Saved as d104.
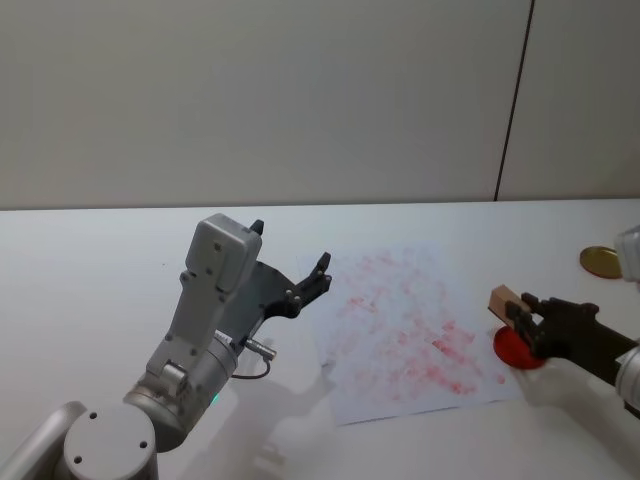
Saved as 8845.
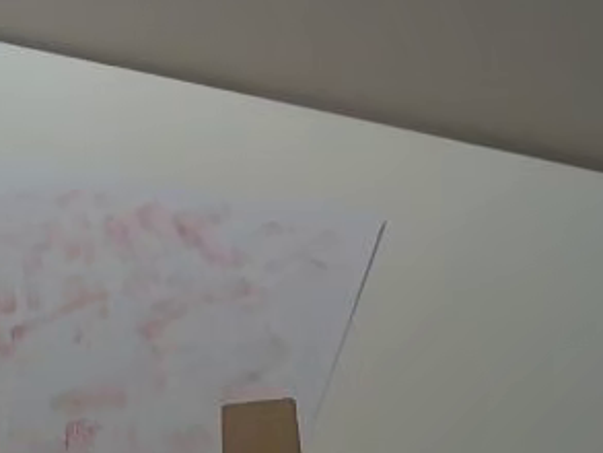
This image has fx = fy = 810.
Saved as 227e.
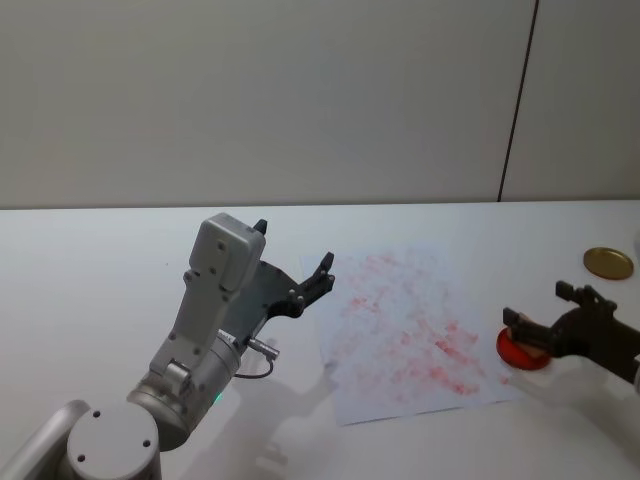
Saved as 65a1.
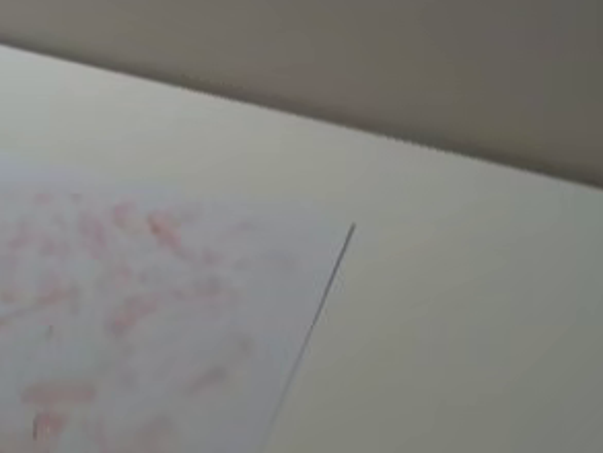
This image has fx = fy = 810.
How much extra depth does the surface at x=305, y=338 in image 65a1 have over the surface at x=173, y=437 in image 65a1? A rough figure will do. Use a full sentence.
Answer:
The distance from the camera to the surface at x=305, y=338 in image 65a1 exceeds that to the surface at x=173, y=437 in image 65a1 by 5 cm.
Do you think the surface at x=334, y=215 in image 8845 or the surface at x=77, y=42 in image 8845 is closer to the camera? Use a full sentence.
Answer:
Looking at the surface at x=334, y=215 in image 8845 and the surface at x=77, y=42 in image 8845, the camera sits closer to the surface at x=334, y=215 in image 8845.
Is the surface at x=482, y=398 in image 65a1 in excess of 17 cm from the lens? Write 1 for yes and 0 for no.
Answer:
1
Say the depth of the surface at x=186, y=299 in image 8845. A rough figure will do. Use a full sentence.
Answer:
The surface at x=186, y=299 in image 8845 is at a depth of 34 cm.
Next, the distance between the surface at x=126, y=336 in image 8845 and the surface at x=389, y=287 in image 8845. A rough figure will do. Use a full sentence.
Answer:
As the crow flies, the surface at x=126, y=336 in image 8845 to the surface at x=389, y=287 in image 8845 is 11 cm.
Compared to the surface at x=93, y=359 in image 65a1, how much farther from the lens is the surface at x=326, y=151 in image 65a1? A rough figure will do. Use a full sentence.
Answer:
The depth of the surface at x=326, y=151 in image 65a1 exceeds that of the surface at x=93, y=359 in image 65a1 by 14 cm.
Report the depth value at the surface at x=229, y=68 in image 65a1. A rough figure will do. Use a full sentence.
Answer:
The estimated depth of the surface at x=229, y=68 in image 65a1 from the camera is 50 cm.
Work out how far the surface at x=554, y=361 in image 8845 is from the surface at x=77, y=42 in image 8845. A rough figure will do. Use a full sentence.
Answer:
The segment joining the surface at x=554, y=361 in image 8845 and the surface at x=77, y=42 in image 8845 has a length of 37 cm.
